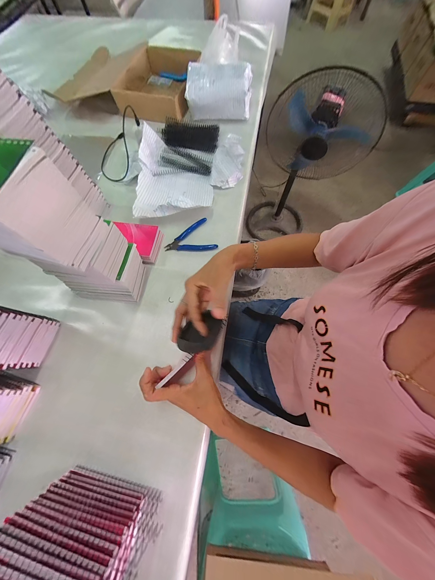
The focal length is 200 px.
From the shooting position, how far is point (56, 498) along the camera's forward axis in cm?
26.6

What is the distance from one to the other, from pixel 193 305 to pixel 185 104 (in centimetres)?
63.2

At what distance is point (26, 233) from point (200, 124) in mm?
598

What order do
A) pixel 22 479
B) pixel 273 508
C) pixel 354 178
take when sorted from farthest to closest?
pixel 354 178 > pixel 273 508 > pixel 22 479

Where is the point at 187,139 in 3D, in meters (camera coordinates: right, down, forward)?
(-0.085, -0.429, 0.567)

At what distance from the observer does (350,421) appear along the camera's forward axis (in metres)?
0.227

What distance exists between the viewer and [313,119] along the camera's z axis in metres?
0.698

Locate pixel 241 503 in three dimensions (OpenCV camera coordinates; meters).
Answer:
(0.064, 0.574, 0.536)

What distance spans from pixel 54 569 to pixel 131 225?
1.628 feet

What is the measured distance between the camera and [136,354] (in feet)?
1.294

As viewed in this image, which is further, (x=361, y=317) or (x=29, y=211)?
(x=361, y=317)

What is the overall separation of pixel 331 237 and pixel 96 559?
20.60 inches

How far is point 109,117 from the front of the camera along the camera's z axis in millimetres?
637

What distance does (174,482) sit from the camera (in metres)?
0.321

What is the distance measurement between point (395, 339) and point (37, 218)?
15.21 inches

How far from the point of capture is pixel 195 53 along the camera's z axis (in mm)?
655

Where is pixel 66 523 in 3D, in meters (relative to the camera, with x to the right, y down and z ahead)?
(-0.181, 0.279, 0.238)

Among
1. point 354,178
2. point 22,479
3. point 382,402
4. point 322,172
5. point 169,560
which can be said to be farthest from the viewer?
point 354,178

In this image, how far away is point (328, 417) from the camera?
0.827 feet

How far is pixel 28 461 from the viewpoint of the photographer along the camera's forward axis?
13.10 inches

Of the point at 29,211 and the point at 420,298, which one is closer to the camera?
the point at 420,298

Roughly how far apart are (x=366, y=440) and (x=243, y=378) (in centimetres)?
34.2
